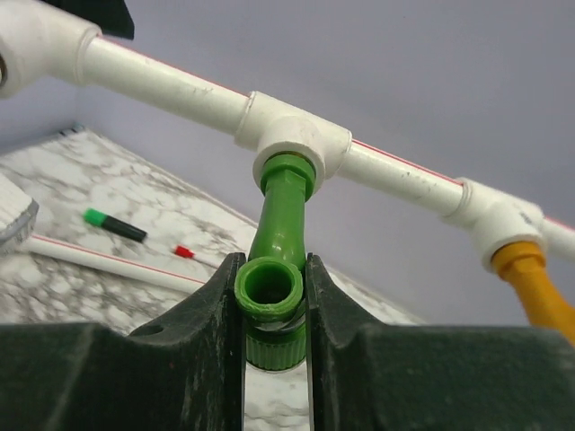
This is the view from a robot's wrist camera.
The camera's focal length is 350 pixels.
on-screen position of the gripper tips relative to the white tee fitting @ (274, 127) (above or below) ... below
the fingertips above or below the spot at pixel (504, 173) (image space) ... below
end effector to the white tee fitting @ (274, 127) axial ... 7.5 cm
